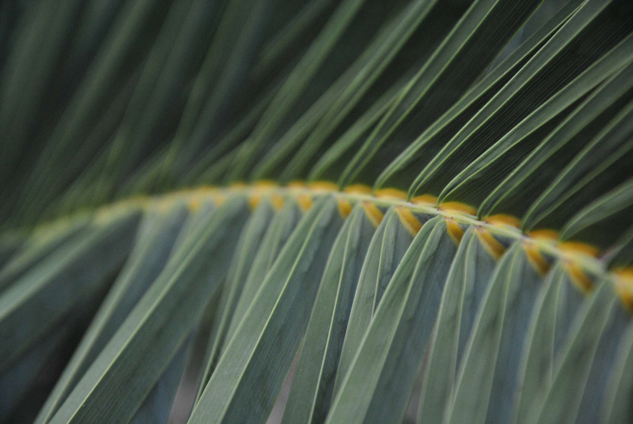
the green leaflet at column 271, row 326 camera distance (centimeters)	23.6
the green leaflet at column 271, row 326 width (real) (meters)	0.026
